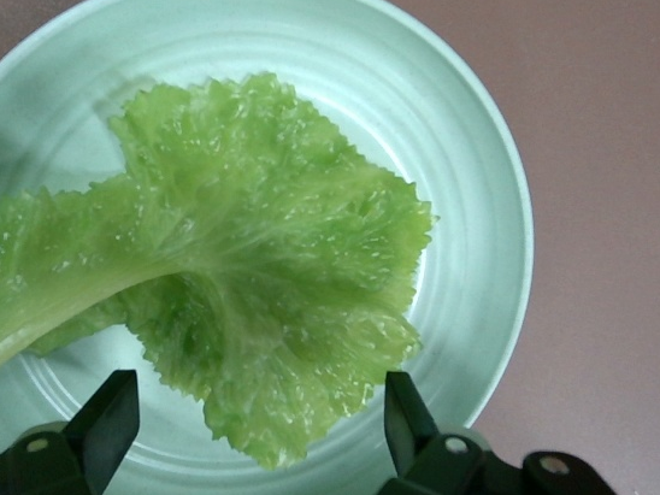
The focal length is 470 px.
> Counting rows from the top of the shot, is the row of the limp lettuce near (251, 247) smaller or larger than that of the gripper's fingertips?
smaller
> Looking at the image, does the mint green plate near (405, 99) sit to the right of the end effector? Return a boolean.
true
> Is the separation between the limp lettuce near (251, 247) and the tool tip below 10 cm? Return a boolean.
true
